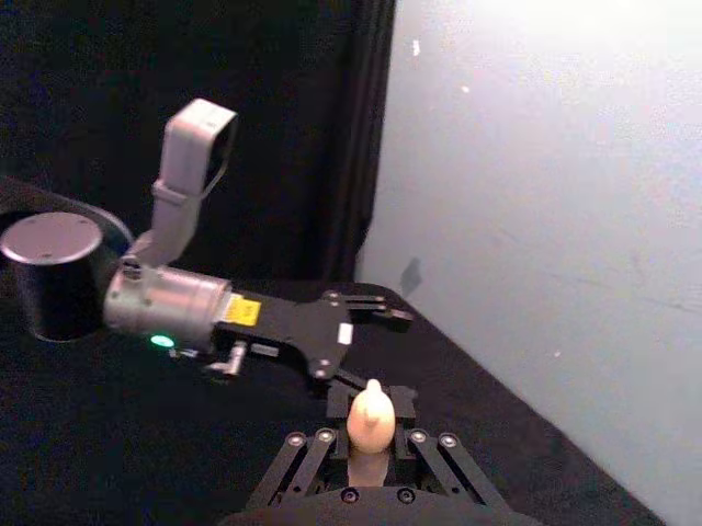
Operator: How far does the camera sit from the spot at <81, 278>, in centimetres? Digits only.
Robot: 28.9
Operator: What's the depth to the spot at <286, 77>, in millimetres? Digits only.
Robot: 853
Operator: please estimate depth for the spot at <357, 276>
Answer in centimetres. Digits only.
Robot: 101.2
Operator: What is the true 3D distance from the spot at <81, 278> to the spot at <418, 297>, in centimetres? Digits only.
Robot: 56.7
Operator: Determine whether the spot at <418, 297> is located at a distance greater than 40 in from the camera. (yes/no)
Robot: No
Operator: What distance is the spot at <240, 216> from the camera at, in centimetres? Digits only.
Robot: 90.8
